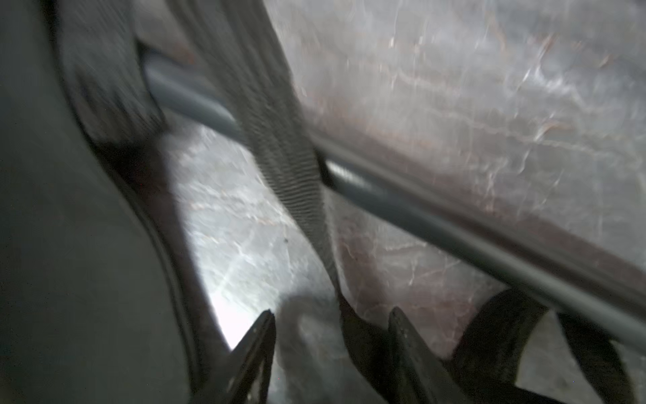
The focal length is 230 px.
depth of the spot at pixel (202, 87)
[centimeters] About 8.1 centimeters.
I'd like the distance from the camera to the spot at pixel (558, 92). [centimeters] About 12.0 centimeters.
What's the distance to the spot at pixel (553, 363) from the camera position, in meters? About 0.098 meters.
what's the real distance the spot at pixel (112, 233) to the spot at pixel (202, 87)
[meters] About 0.068 meters.
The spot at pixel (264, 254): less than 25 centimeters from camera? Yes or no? Yes.
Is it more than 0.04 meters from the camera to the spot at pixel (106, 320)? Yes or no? Yes.
